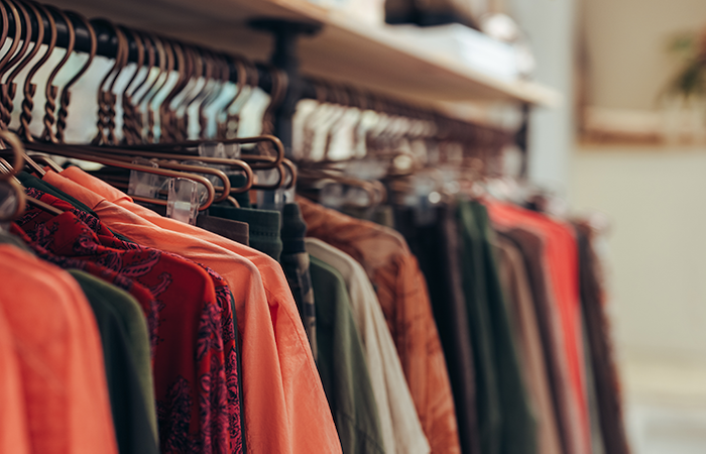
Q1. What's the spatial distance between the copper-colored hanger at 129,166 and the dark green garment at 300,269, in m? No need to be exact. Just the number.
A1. 0.20

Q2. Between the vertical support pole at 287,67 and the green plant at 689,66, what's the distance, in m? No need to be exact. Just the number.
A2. 2.62

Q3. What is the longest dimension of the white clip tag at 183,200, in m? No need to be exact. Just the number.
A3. 0.04

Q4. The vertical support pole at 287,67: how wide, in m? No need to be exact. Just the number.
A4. 0.04

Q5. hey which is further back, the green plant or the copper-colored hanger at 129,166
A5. green plant

